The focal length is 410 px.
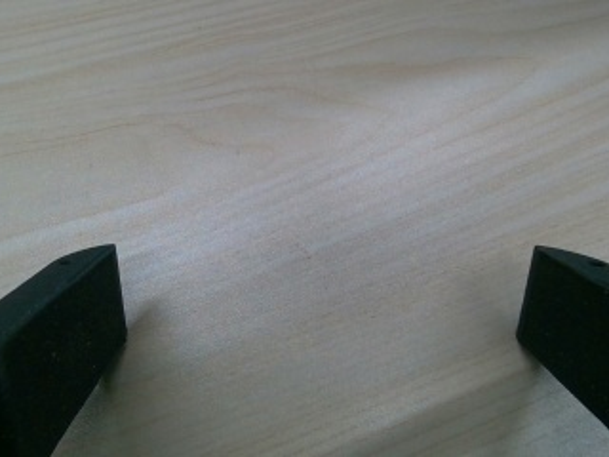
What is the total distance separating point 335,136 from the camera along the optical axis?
0.134 metres

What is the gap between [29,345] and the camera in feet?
0.184

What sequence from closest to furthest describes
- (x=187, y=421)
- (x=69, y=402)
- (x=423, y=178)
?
1. (x=69, y=402)
2. (x=187, y=421)
3. (x=423, y=178)

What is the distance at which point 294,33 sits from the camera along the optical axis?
15.6 cm

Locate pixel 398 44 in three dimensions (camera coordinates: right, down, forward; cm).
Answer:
(3.5, -6.9, 15.6)

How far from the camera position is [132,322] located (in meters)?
0.098

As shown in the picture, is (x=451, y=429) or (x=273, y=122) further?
(x=273, y=122)

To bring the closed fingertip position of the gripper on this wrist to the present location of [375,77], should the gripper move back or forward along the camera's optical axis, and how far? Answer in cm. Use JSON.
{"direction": "forward", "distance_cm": 3.4}

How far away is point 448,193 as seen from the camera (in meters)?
0.127

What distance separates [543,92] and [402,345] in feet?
0.349

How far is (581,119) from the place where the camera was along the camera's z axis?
14.4cm

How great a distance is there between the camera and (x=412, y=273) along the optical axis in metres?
0.115

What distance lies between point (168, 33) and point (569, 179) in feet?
0.485

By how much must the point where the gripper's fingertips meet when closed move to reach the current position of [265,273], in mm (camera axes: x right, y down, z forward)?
(-14, 5, -2)

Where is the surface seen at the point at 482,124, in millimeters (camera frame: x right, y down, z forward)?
(59, -35, 140)

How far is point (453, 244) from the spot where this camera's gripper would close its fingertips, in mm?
39

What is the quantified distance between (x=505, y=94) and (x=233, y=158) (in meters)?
0.097

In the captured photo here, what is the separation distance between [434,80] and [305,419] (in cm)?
11.9

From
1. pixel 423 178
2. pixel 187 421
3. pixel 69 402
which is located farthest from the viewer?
pixel 423 178

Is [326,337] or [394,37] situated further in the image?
[394,37]

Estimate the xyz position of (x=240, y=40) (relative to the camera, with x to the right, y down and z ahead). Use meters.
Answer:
(-0.024, -0.070, 0.153)

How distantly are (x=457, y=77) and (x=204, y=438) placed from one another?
0.460ft

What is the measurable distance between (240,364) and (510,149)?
10.7cm

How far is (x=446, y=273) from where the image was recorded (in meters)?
0.115

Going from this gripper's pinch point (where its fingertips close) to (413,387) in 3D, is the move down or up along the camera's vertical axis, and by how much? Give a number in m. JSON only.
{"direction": "down", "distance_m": 0.031}

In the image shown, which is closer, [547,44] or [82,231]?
[82,231]

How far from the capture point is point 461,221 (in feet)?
0.403
